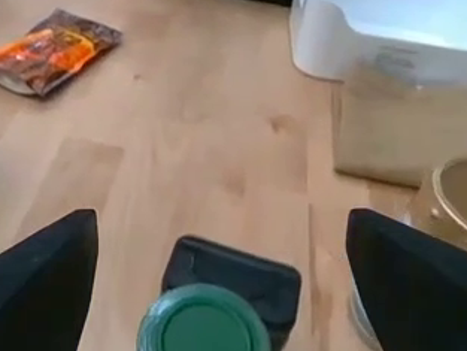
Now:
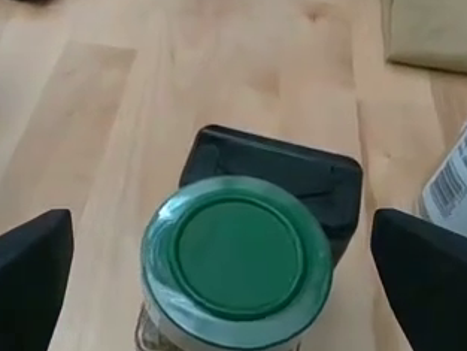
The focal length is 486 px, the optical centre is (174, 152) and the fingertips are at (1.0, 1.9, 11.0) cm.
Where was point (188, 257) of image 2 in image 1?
[170, 346]
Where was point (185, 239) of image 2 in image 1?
[169, 333]
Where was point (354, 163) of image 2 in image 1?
[295, 271]
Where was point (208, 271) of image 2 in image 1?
out of view
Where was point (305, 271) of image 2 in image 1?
out of view
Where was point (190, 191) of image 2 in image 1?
[172, 296]
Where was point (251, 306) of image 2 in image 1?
out of view
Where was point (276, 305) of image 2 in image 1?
out of view
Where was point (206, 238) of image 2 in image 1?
[184, 333]
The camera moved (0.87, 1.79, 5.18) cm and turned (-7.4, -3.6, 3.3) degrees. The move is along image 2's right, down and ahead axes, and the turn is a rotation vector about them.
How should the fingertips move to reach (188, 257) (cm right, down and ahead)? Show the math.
In image 1: (170, 346)
Lens distortion: small
Corrected for the turn = (170, 346) rotated by (7.4, 3.6, -3.3) degrees = (209, 276)
Shift in x = 209 - 188 = 21 px
Pixels from centre = 209 - 174 = 35 px
Depth = (focal length * move right - pixels from centre * move ahead) / shift = (486 * 0.87 - 35 * 5.18) / 21 = (422.82 - 181.3) / 21 = 241.52 / 21 = 11.5 cm
Right of the camera = (x - centre x) * depth / focal length = (188 - 174) * 11.5 / 486 = 0.3 cm
Down from the camera = (y - centre y) * depth / focal length = (257 - 152) * 11.5 / 486 = 2.5 cm
Offset = (right, down, depth) - fingertips = (0.3, 2.5, 11.5) - (1.0, 1.9, 11.0) = (-0.7, 0.6, 0.5) cm
Between the fingers? yes
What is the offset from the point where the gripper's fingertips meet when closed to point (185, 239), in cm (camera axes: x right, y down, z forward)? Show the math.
In image 1: (169, 333)
Lens distortion: small
Corrected for the turn = (169, 333) rotated by (7.4, 3.6, -3.3) degrees = (207, 264)
Shift in y = 264 - 239 = 25 px
Pixels from centre = 264 - 152 = 112 px
Depth = (focal length * move down - pixels from centre * move ahead) / shift = (486 * 1.79 - 112 * 5.18) / 25 = (869.94 - 580.16) / 25 = 289.78 / 25 = 11.6 cm
Right of the camera = (x - centre x) * depth / focal length = (185 - 174) * 11.6 / 486 = 0.3 cm
Down from the camera = (y - centre y) * depth / focal length = (239 - 152) * 11.6 / 486 = 2.1 cm
Offset = (right, down, depth) - fingertips = (0.3, 2.1, 11.6) - (1.0, 1.9, 11.0) = (-0.7, 0.2, 0.6) cm
Between the fingers? maybe
